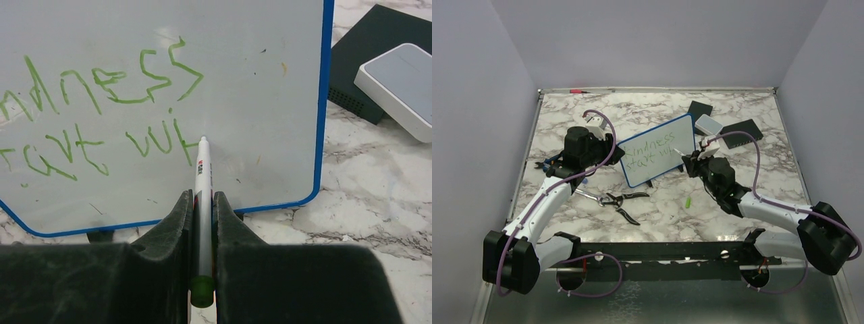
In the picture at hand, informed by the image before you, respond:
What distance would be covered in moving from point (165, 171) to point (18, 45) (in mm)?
132

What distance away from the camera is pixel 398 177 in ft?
0.884

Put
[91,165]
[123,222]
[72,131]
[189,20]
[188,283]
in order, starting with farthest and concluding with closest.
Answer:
1. [123,222]
2. [91,165]
3. [72,131]
4. [189,20]
5. [188,283]

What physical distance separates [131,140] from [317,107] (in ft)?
0.480

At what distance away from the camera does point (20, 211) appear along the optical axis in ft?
0.820

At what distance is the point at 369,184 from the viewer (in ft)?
0.888

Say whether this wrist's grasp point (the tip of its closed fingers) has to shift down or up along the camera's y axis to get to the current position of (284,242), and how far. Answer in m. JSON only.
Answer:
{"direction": "down", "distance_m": 0.057}

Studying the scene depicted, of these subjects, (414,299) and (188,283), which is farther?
(414,299)

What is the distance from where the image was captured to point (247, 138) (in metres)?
0.210

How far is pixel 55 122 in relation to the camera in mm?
198

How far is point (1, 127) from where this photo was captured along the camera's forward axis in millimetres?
195

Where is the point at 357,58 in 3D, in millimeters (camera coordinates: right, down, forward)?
(170, -128, 318)

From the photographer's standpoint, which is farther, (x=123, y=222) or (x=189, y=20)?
(x=123, y=222)

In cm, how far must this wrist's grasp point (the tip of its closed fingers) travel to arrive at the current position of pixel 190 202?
2.3

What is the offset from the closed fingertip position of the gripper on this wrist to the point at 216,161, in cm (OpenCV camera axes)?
(0.4, -2.2, 7.4)

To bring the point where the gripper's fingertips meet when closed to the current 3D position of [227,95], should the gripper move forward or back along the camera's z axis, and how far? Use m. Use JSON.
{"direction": "forward", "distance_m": 0.039}

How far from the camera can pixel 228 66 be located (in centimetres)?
17.6

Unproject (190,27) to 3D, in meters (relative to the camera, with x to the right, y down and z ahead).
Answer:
(-0.017, -0.084, 0.162)

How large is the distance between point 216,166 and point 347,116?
0.187 metres

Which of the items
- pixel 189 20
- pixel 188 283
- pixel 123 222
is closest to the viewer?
pixel 188 283

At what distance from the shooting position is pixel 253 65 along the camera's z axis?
0.176 metres

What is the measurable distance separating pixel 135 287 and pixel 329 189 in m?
0.264

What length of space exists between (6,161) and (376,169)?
1.134ft

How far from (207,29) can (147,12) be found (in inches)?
1.46

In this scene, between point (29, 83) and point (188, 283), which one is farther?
point (29, 83)

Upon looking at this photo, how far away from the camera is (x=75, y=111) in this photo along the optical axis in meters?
0.194

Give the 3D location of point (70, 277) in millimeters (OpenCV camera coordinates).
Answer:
(-18, 14, 32)
